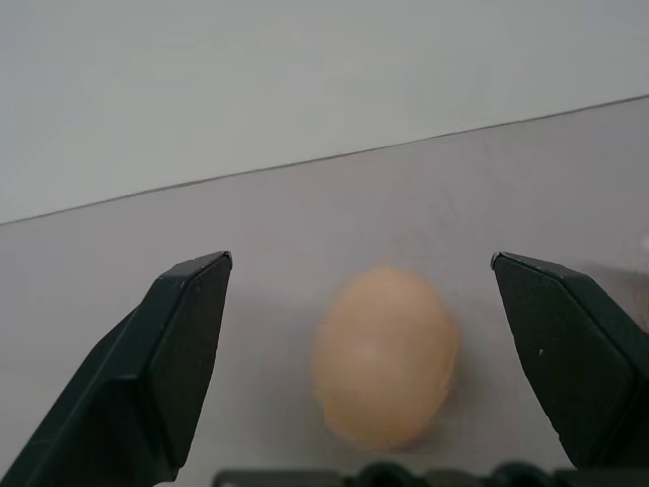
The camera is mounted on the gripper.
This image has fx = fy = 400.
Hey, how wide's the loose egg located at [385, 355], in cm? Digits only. 3.9
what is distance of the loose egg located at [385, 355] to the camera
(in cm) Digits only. 9.9
